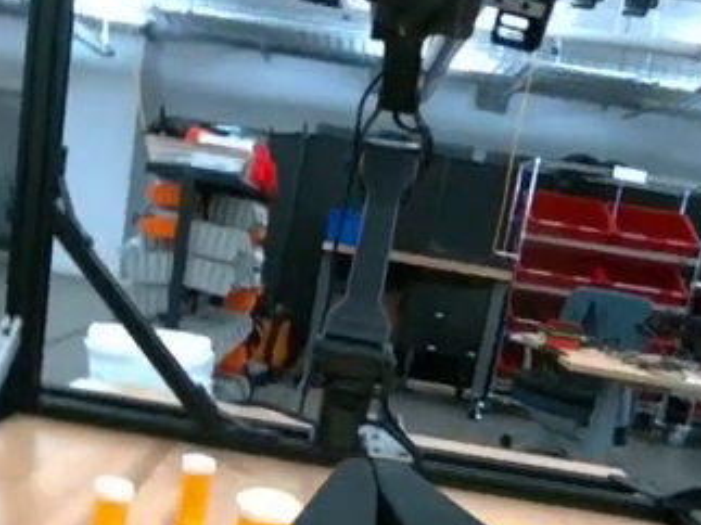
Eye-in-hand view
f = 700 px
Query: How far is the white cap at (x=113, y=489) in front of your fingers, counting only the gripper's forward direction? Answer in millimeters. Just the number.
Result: 323
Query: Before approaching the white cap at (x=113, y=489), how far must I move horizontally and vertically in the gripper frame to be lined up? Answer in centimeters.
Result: left: 13.7 / down: 19.2
